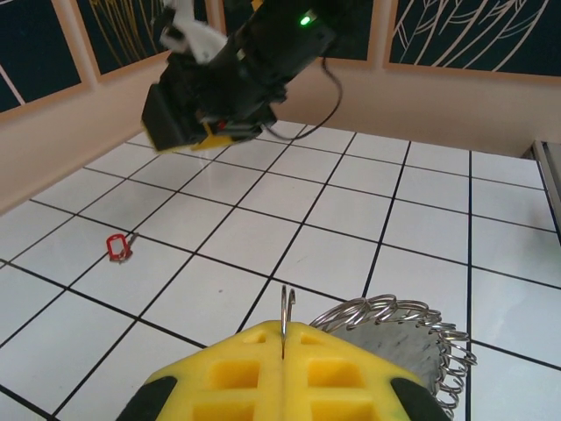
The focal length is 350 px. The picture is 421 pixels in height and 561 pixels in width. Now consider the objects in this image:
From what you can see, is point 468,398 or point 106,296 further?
point 106,296

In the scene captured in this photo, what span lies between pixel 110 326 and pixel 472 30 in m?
0.677

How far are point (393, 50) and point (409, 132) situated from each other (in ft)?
0.521

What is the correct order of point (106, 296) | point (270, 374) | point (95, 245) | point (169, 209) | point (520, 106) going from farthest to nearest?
point (520, 106) > point (169, 209) > point (95, 245) > point (106, 296) > point (270, 374)

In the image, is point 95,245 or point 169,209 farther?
point 169,209

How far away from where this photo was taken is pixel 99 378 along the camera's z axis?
0.973 feet

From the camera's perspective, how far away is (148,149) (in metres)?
0.632

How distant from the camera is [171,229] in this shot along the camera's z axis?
17.76 inches

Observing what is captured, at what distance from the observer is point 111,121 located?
669 mm

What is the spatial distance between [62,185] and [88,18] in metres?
0.289

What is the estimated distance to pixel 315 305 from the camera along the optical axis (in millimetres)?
351

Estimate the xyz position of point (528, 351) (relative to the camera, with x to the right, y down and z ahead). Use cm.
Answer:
(22.1, 12.3, 30.4)

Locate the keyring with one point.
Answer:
[115, 255]

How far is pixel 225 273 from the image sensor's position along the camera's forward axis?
0.389 metres

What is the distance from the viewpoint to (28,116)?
0.528 m

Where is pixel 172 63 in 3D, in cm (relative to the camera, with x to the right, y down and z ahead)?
(-8.5, -11.8, 27.4)

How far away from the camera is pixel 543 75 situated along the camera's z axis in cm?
56.2

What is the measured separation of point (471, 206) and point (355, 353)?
1.535 ft
